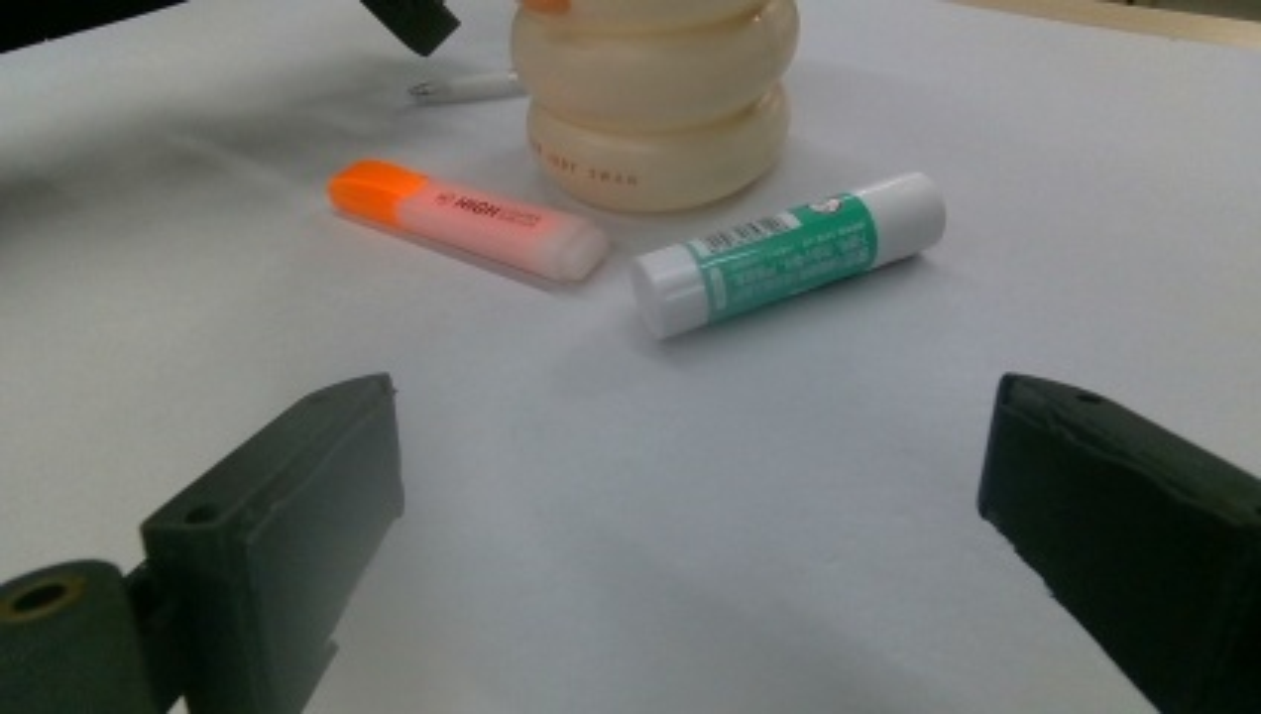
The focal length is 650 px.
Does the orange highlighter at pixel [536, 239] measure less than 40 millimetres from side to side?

Yes.

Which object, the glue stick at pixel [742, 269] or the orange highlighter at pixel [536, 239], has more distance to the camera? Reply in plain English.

The orange highlighter is the more distant one.

